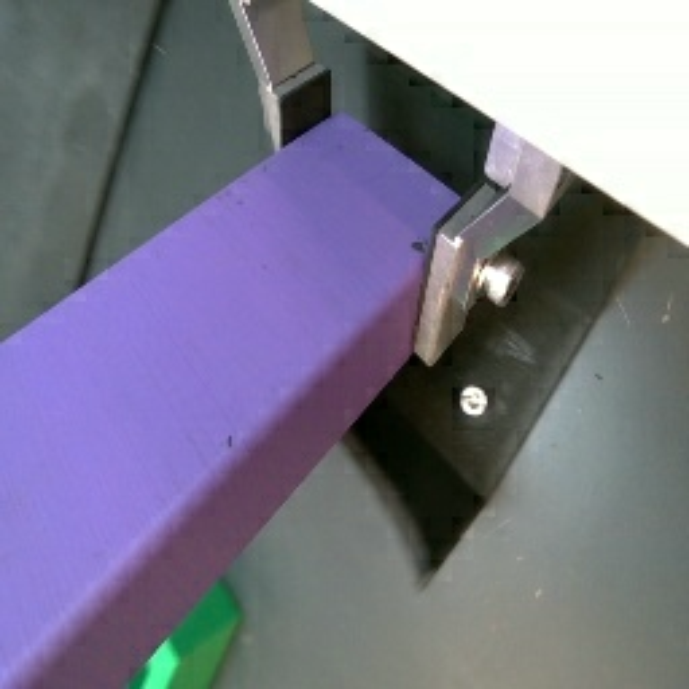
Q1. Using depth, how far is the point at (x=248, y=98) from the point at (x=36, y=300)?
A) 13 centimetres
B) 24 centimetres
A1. B

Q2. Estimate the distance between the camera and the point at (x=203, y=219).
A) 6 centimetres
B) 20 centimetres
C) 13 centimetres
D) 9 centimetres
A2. C

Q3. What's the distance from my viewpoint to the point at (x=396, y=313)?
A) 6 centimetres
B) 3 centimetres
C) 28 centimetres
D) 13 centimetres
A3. D

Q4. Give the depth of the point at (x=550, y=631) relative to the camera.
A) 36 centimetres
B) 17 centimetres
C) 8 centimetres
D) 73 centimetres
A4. B

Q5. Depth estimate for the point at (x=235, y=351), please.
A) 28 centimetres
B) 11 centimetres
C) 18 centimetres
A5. B

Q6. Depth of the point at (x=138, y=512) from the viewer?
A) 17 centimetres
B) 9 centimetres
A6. B

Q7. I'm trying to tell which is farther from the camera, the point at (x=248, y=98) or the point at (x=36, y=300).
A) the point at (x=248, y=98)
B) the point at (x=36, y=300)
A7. B

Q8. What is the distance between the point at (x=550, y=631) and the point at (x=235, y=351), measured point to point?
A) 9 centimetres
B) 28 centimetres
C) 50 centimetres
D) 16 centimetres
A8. D

